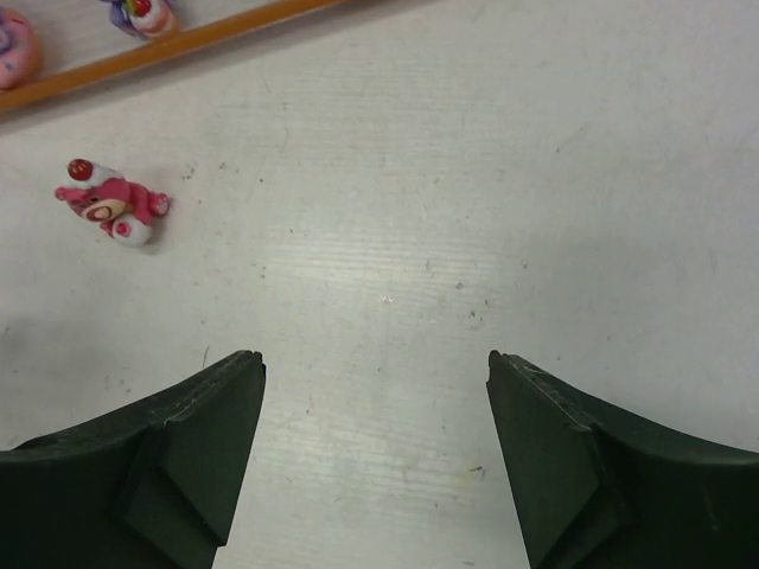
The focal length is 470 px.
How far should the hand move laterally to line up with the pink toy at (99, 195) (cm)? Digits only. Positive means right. -16.1
